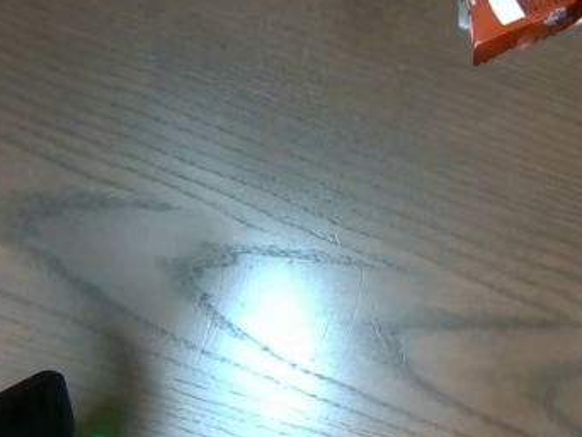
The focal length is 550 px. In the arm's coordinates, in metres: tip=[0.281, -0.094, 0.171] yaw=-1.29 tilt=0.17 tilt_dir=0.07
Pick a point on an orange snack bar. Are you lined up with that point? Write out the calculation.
Orange snack bar: pixel (530, 17)
Going straight down, the gripper lands at: (317, 171)
Error right in the picture ≈ 0.076 m
Error up in the picture ≈ 0.070 m
Picture right, in the arm's axes = (cos(yaw), sin(yaw)) = (cos(-1.29), sin(-1.29)) = (0.277, -0.961)
Picture up, in the arm's axes = (-sin(yaw), cos(yaw)) = (0.961, 0.277)
Move = error right · picture right + error up · picture up = 0.076 · (0.277, -0.961) + 0.070 · (0.961, 0.277) = (0.088, -0.054) m
Target = tip + move = (0.281, -0.094) + (0.088, -0.054) = (0.369, -0.148) m
Distance to move = √(0.088² + (-0.054)²) = 0.103 m
Lined up (within 0.02 m)? 0.103 ≥ 0.02, so no
